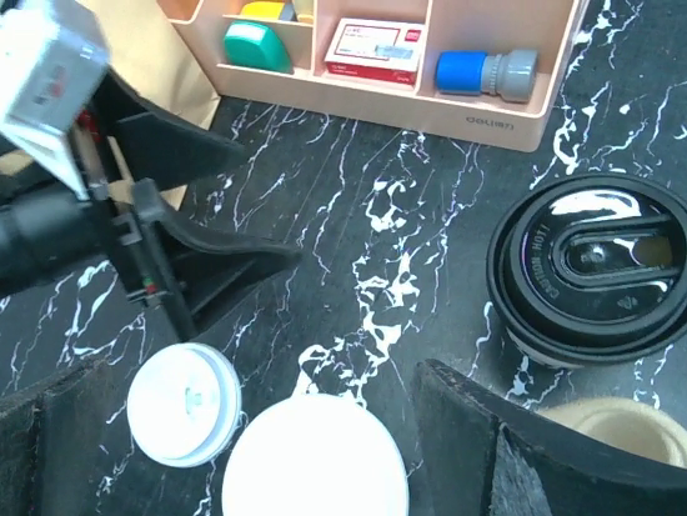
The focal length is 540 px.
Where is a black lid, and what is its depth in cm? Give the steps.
Location: (602, 249)
Edge pixels: (599, 174), (603, 360)
Span in pixels = sqrt((603 - 599)^2 + (360 - 174)^2) = 186 px
Physical span: about 8.0 cm
Depth = focal length * physical span / span in pixels = 540 * 8.0 / 186 = 23.2 cm
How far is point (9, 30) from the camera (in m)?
0.20
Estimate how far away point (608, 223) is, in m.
0.23
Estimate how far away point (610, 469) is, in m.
0.07
